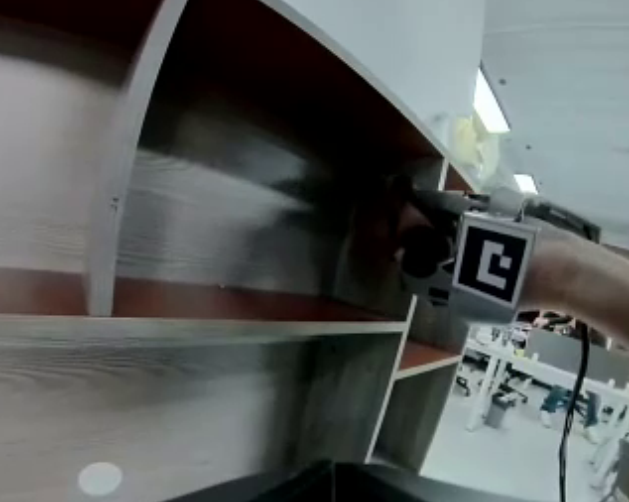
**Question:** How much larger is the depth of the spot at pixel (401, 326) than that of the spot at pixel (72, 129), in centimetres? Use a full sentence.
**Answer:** Taking the spot at pixel (72, 129) as the reference, the spot at pixel (401, 326) is farther away by 11.9 cm.

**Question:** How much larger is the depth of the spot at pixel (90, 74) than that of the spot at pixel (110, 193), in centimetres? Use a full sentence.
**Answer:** Taking the spot at pixel (110, 193) as the reference, the spot at pixel (90, 74) is farther away by 8.1 cm.

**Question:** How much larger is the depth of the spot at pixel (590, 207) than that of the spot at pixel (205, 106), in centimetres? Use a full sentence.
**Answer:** Taking the spot at pixel (205, 106) as the reference, the spot at pixel (590, 207) is farther away by 301.9 cm.

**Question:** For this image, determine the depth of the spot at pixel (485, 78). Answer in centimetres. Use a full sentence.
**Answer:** The image puts the spot at pixel (485, 78) at a depth of 169.4 cm.

